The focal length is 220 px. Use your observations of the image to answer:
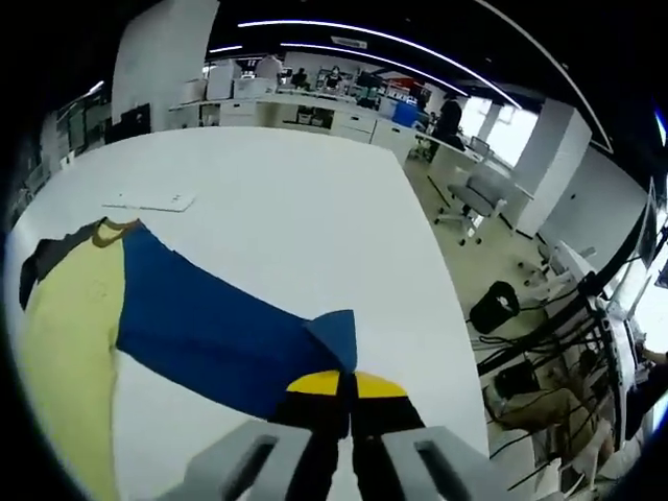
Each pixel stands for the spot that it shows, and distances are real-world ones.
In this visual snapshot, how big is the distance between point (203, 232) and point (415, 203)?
43.6 centimetres

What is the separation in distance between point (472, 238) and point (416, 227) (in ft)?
6.925

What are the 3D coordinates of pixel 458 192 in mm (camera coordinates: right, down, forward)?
(1105, -742, 1818)

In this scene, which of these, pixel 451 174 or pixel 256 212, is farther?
pixel 451 174

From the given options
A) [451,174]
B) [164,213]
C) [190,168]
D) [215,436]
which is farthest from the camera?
[451,174]

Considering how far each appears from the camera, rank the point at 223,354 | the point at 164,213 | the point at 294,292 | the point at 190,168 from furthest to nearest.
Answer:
the point at 190,168
the point at 164,213
the point at 294,292
the point at 223,354

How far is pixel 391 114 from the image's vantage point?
1894 mm

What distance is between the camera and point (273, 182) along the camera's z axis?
0.397m

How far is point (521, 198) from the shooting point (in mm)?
2313

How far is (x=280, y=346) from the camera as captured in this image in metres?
0.194

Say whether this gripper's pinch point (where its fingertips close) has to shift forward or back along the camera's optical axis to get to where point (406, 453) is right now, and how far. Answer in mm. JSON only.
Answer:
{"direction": "back", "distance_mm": 83}

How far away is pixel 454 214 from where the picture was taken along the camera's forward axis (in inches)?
82.44

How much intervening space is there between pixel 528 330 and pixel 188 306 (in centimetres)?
216.9

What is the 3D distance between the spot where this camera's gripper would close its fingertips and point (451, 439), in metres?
0.085

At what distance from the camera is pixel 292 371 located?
0.595 ft

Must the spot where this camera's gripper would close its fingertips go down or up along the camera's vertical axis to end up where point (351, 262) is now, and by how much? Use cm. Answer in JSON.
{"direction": "up", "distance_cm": 6.5}

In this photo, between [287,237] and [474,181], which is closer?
[287,237]

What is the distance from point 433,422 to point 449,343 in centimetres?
10.1

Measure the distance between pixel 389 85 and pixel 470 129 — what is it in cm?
207.1

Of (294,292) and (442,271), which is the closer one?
(294,292)

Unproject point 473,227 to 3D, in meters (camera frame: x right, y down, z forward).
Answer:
(1.437, -0.473, 2.108)

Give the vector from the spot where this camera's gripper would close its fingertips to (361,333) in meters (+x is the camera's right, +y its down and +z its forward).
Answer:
(0.008, 0.012, 0.098)

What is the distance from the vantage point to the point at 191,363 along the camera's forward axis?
15.2cm

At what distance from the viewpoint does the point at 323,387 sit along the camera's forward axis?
8.6 cm

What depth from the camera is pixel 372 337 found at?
0.738ft

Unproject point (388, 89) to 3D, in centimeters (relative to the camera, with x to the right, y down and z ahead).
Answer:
(100.9, -405.8, 362.9)

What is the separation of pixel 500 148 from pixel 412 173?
7.549 ft
